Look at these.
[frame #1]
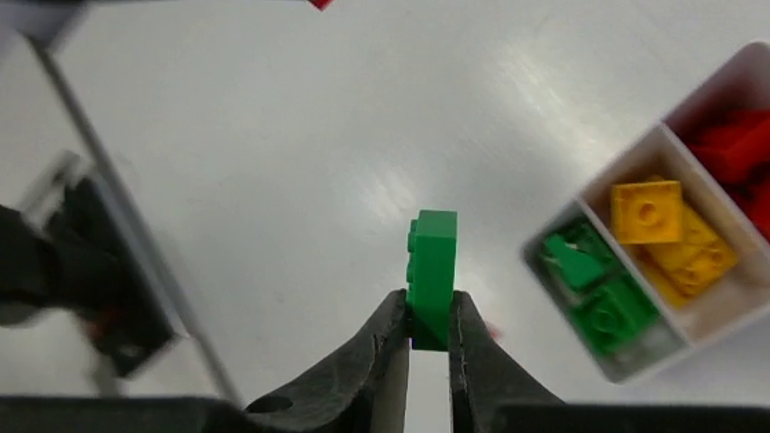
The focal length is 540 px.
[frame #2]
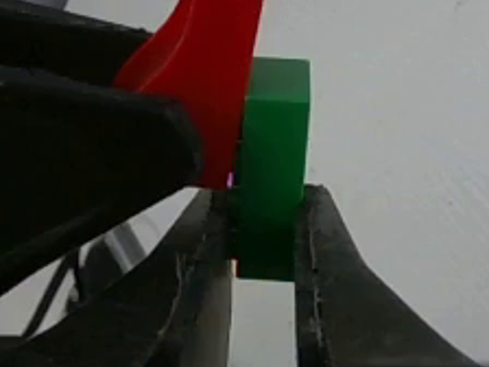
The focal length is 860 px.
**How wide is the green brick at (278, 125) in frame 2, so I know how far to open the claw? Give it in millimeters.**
11

